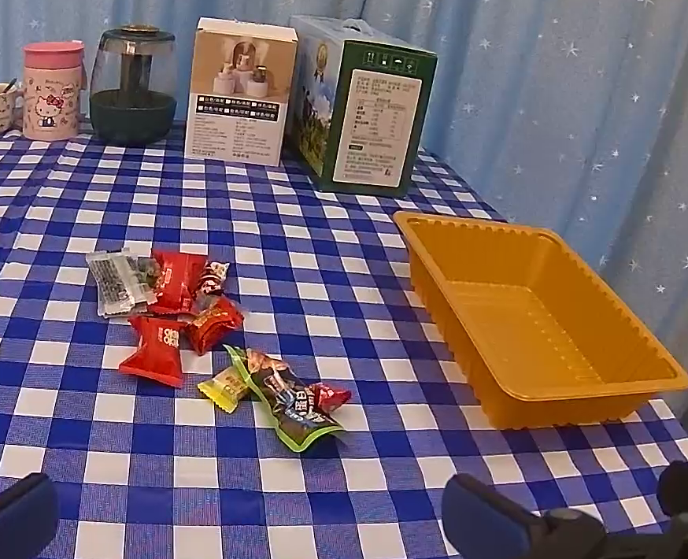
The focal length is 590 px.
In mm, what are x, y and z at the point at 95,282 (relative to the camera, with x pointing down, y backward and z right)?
(0, -498, -223)

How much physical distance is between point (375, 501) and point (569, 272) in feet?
1.242

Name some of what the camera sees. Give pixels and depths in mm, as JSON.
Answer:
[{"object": "dark jar", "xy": [136, 85], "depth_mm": 764}, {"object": "empty orange tray", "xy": [572, 393], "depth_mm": 410}, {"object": "green box", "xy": [364, 112], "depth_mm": 728}, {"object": "white box", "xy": [240, 90], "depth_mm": 756}, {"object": "pink Hello Kitty tumbler", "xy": [51, 90], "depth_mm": 732}]

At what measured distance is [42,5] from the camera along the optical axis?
0.948 metres

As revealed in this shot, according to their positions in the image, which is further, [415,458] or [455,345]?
[455,345]

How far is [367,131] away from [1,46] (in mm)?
816

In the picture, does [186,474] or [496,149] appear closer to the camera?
[186,474]

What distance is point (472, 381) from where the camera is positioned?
48.4 centimetres

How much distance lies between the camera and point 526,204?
116.1cm

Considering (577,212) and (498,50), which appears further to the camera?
(577,212)

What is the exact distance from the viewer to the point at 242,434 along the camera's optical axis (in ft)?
1.277

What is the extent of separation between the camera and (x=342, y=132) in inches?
28.90

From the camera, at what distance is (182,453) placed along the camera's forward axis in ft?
1.186

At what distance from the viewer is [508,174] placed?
1.135m

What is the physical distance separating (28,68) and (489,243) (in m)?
0.659

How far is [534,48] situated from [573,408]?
0.786 meters

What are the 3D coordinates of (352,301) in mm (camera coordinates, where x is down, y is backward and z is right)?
(20, -567, 8)

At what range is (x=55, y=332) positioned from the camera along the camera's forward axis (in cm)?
42.9
